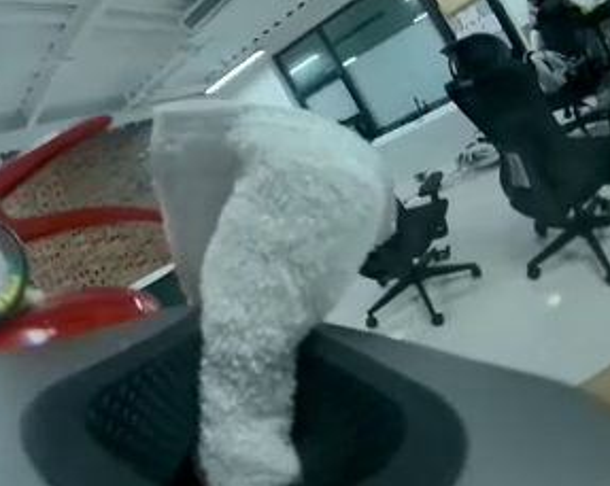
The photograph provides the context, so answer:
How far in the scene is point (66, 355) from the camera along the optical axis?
2.59 inches

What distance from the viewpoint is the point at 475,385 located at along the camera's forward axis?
0.07 meters

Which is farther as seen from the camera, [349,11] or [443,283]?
[349,11]

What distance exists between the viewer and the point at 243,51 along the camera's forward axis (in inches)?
168.29

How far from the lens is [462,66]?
109.3 centimetres

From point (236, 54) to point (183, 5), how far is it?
6.252 ft

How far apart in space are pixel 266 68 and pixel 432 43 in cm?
247.5

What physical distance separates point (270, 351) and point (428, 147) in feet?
13.10

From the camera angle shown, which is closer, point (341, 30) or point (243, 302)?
point (243, 302)

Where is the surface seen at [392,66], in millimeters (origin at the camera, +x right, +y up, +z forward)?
(1301, 2374, 4010)

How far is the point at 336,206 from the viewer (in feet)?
0.27

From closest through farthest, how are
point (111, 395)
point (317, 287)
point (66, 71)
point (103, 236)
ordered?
point (111, 395) < point (317, 287) < point (66, 71) < point (103, 236)

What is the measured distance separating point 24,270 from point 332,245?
0.378ft

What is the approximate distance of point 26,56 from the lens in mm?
1792

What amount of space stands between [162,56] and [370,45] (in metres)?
2.88

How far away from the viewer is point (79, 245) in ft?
10.06

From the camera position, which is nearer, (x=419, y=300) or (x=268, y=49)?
(x=419, y=300)

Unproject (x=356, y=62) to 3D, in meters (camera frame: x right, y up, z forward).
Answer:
(0.810, 2.523, 4.118)

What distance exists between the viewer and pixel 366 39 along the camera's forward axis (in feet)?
12.79

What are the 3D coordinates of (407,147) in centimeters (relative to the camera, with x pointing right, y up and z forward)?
(126.0, 110.1, 375.1)

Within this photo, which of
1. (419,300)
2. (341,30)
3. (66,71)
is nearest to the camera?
(419,300)

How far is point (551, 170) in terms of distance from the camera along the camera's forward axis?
116.6 centimetres

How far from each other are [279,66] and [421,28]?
2180 millimetres
